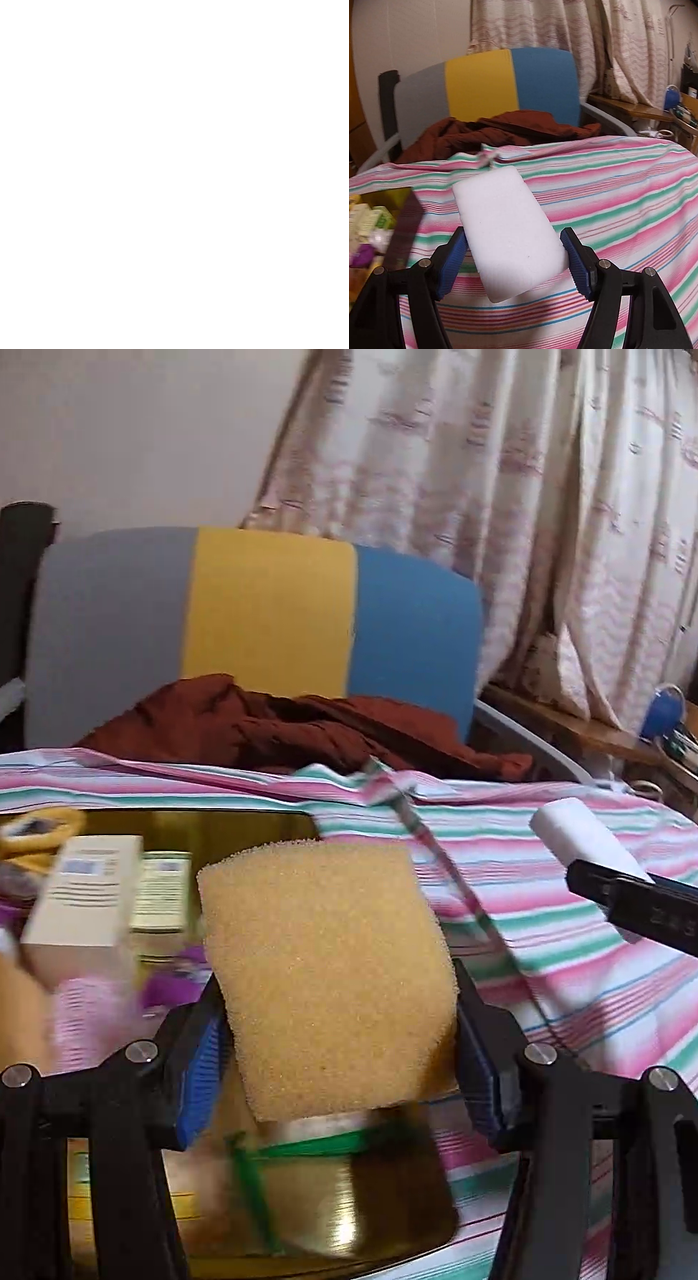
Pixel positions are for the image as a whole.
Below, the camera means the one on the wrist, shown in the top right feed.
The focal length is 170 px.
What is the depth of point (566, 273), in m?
0.173
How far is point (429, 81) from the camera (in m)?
0.747
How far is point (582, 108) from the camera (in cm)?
86.8
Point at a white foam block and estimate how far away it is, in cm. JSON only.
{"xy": [508, 239], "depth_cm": 10.4}
